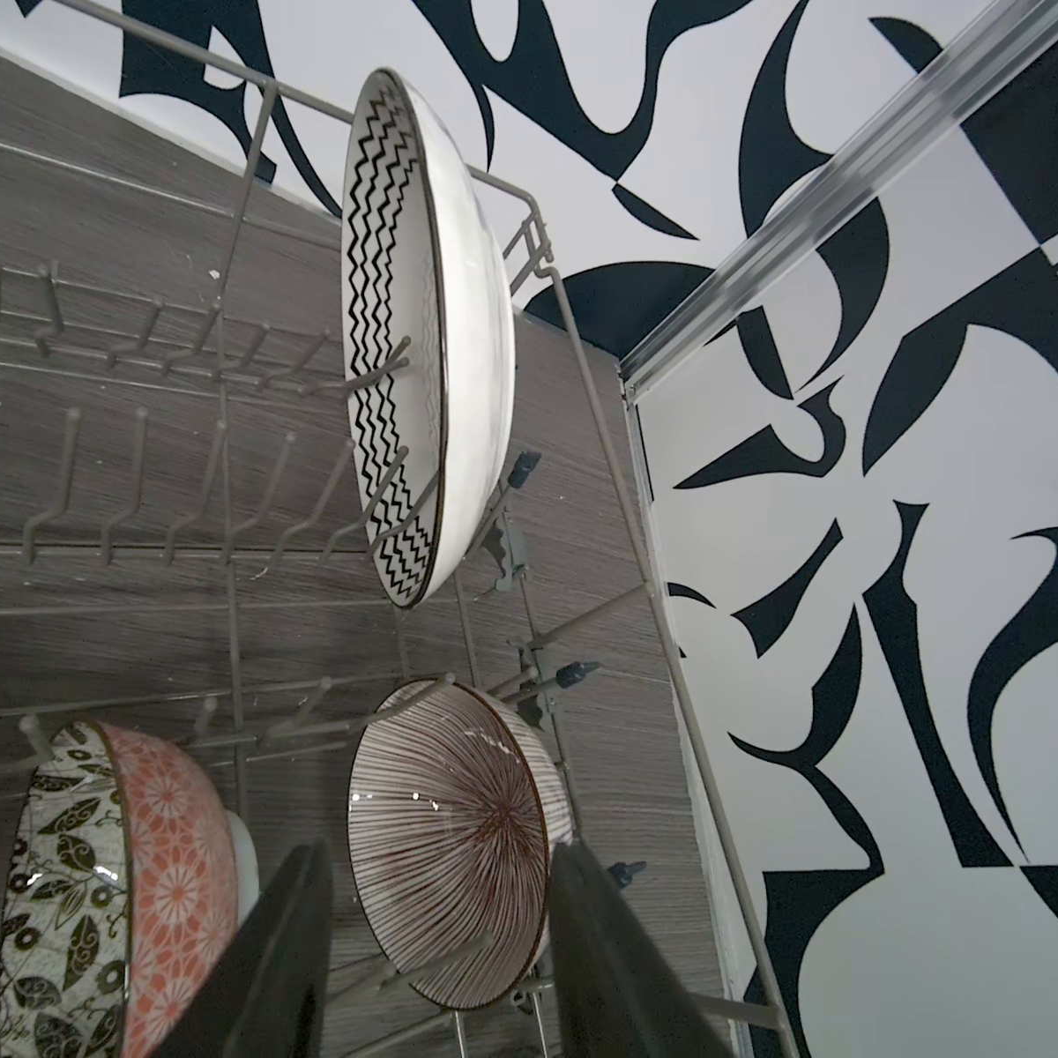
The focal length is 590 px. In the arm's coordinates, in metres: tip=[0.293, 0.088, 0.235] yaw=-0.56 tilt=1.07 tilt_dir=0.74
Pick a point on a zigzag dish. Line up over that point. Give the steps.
Zigzag dish: pixel (458, 435)
Where the gripper would land: (238, 898)
Offset right in the picture ≈ 0.016 m
Offset up in the picture ≈ 0.115 m
Picture right, in the arm's axes = (cos(yaw), sin(yaw)) = (cos(-0.56), sin(-0.56)) = (0.847, -0.531)
Picture up, in the arm's axes = (-sin(yaw), cos(yaw)) = (0.531, 0.847)
Move = offset right * picture right + offset up * picture up = 0.016 * (0.847, -0.531) + 0.115 * (0.531, 0.847) = (0.075, 0.089) m
Target = tip + move = (0.293, 0.088) + (0.075, 0.089) = (0.368, 0.177) m
Length of the move = sqrt(0.075^2 + 0.089^2) = 0.116 m
Already lined up (within 0.02 m)? 0.116 >= 0.02, so no
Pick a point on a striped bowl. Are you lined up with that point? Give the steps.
Striped bowl: pixel (458, 799)
Where the gripper would land: (238, 898)
Offset right in the picture ≈ 0.075 m
Offset up in the picture ≈ 0.035 m
Picture right, in the arm's axes = (cos(yaw), sin(yaw)) = (cos(-0.56), sin(-0.56)) = (0.847, -0.531)
Picture up, in the arm's axes = (-sin(yaw), cos(yaw)) = (0.531, 0.847)
Move = offset right * picture right + offset up * picture up = 0.075 * (0.847, -0.531) + 0.035 * (0.531, 0.847) = (0.082, -0.010) m
Target = tip + move = (0.293, 0.088) + (0.082, -0.010) = (0.375, 0.078) m
Length of the move = sqrt(0.082^2 + (-0.010)^2) = 0.083 m
Lined up (within 0.02 m)? 0.083 >= 0.02, so no
